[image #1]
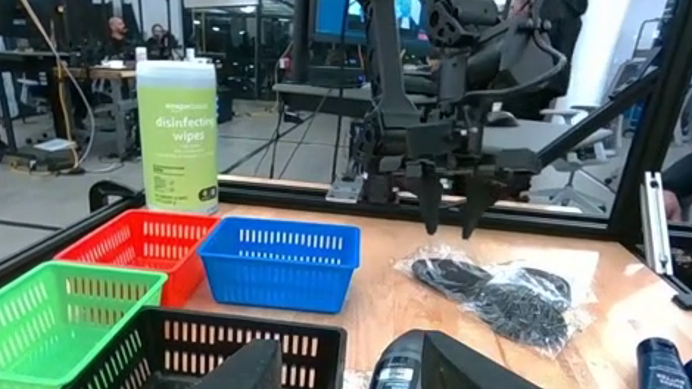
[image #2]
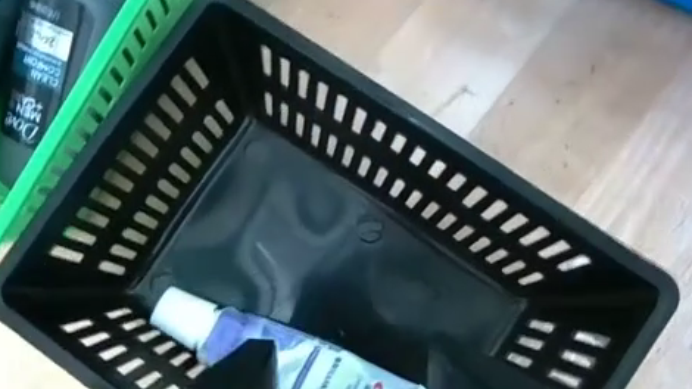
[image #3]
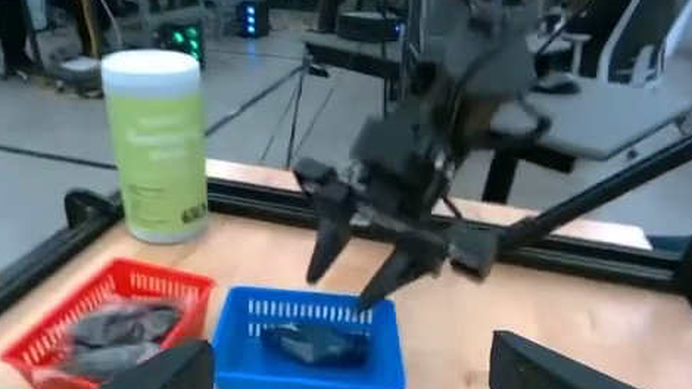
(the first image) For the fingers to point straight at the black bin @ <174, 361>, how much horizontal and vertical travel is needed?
Left 11.3 cm; down 14.1 cm.
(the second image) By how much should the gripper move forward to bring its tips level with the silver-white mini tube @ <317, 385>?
4.2 cm.
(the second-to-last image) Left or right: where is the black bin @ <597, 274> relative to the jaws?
Right.
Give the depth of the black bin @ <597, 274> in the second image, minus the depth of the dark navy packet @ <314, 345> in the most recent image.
-30.6 cm.
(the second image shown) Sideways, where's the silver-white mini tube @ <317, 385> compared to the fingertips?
Left 0.6 cm.
